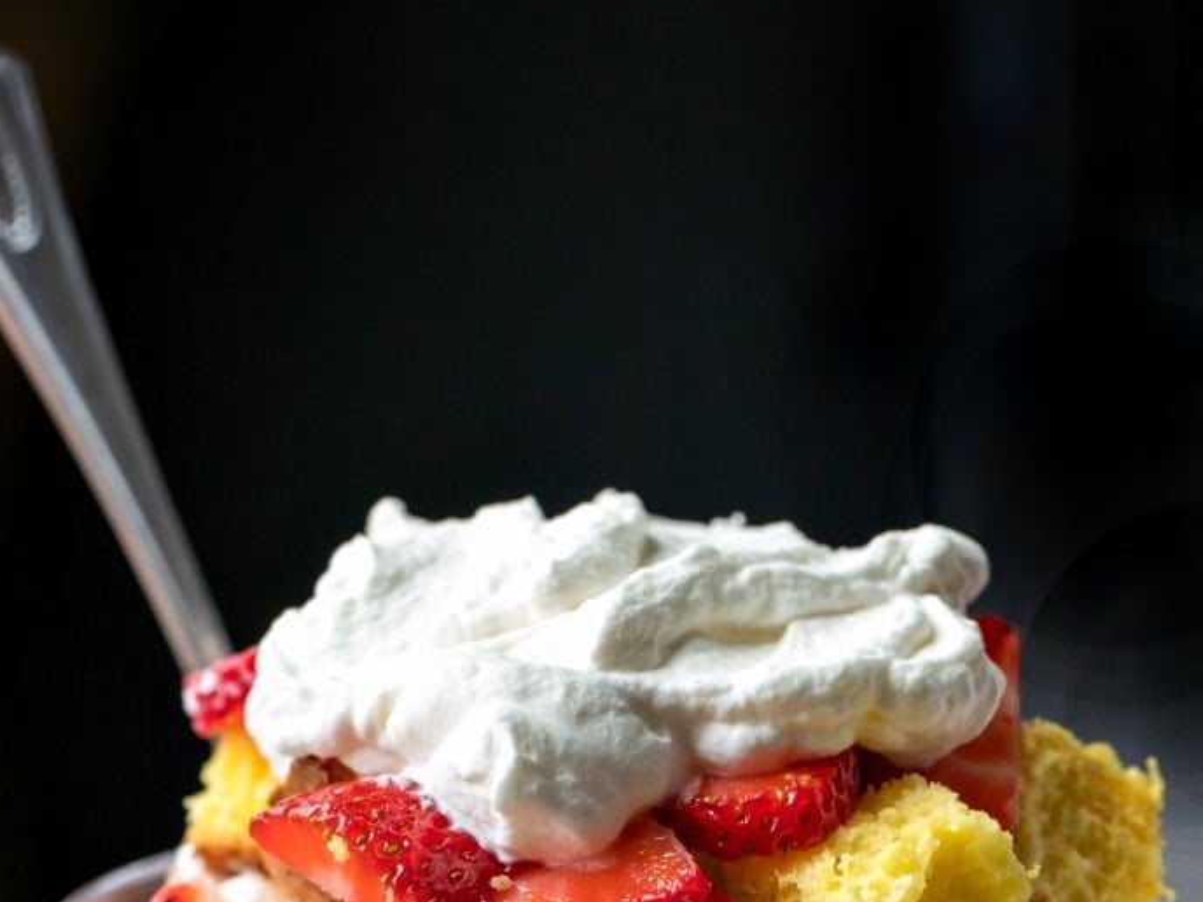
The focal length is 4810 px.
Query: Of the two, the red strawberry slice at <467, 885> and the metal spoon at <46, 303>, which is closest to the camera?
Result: The red strawberry slice
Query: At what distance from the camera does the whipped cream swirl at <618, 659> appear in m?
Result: 0.466 m
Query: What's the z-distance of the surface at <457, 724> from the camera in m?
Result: 0.462 m
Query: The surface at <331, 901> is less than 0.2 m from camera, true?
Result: No
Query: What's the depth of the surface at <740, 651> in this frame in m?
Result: 0.472 m
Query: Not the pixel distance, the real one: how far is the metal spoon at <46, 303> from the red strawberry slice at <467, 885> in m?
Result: 0.123 m
